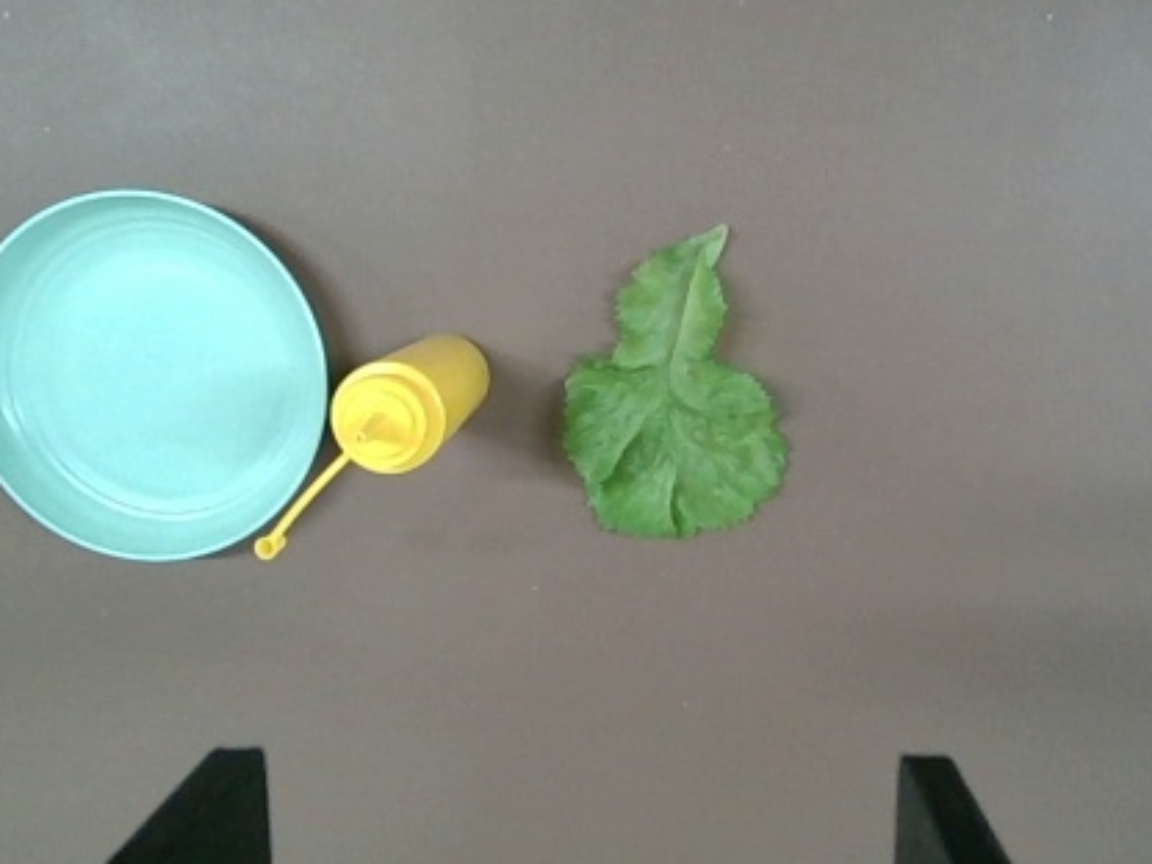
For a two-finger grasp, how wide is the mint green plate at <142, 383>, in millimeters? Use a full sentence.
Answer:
The breadth of the mint green plate at <142, 383> is about 198 mm.
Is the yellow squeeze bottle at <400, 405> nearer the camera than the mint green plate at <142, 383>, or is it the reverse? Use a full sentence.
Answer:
Comparing the yellow squeeze bottle at <400, 405> and the mint green plate at <142, 383>, the smaller distance from the camera belongs to the yellow squeeze bottle.
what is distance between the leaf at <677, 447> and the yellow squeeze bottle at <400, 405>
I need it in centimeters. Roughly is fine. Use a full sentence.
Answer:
The direct distance between the leaf at <677, 447> and the yellow squeeze bottle at <400, 405> works out to 18 cm.
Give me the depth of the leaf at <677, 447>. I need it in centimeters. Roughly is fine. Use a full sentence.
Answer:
From the viewpoint of this photo, the leaf at <677, 447> is 58 cm away.
